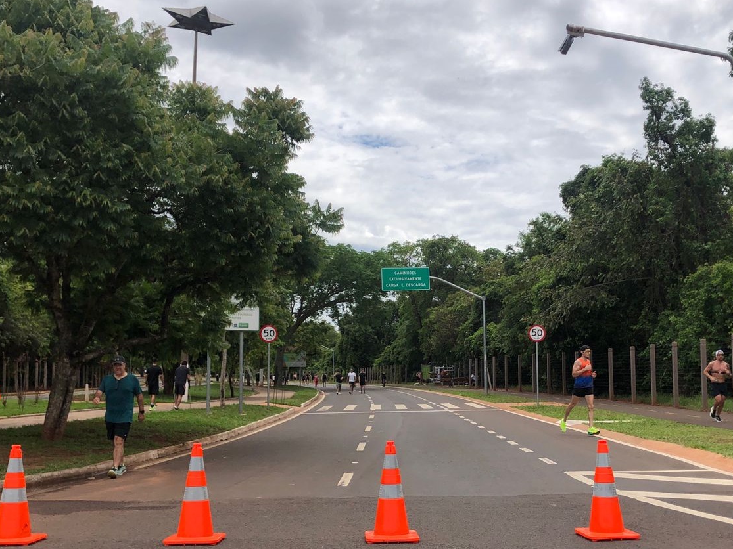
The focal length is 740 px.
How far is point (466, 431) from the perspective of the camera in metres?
18.1

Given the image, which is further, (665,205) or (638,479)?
(665,205)

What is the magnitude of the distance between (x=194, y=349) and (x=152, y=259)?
5725 millimetres

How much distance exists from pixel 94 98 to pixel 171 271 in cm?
447

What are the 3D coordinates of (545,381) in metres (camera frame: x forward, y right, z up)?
(45.54, 11.05, -6.64)

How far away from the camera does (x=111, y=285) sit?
14.8m

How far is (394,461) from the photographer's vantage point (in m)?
6.56

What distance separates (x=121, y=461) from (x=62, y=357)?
4119 millimetres

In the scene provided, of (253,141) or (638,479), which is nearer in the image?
(638,479)

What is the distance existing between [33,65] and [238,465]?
6835 millimetres

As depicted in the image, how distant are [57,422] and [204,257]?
4.46 meters

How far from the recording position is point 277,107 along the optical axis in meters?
14.2

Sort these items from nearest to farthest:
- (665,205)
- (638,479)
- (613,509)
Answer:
(613,509), (638,479), (665,205)

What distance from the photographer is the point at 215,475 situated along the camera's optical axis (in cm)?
1095

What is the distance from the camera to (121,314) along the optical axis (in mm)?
16140

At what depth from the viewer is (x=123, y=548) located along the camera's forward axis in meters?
6.35

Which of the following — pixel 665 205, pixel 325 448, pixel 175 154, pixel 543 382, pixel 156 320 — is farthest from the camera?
pixel 543 382

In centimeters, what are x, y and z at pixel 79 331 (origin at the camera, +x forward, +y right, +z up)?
(1467, -560, -112)

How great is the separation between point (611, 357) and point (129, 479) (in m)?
25.8

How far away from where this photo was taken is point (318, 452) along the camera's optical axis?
13974mm

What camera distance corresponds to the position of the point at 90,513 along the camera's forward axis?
8085mm

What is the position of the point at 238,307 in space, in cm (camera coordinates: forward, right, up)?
(1805, -309, -79)

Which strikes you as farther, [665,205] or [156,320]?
[665,205]
